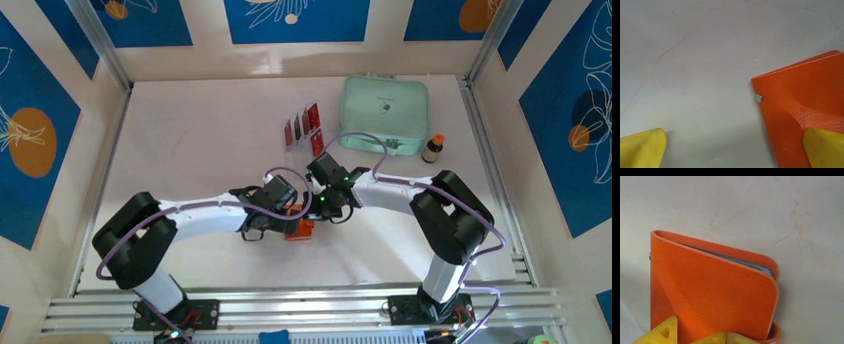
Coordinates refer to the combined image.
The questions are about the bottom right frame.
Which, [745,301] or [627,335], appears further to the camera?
[627,335]

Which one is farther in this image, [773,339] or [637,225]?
[637,225]

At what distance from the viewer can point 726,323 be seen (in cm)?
9.3

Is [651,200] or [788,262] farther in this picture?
[651,200]

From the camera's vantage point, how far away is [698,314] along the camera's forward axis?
0.100 m

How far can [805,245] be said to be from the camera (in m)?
0.081

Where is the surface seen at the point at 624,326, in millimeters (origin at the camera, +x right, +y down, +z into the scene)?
(-90, 56, 157)

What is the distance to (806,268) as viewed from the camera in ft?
0.272

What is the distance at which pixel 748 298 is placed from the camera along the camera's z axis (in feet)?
0.278

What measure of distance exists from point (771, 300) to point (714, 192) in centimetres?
5.5

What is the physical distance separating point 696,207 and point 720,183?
17 millimetres

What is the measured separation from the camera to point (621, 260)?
0.138 meters

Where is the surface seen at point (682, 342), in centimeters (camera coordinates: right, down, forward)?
(-2.9, 4.8, 11.1)

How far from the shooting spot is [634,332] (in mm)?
152

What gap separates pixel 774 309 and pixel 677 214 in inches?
2.73

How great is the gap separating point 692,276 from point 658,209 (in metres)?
0.045

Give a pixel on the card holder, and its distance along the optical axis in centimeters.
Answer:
[714,286], 9.1 centimeters

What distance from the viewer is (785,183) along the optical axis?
7.9 centimetres
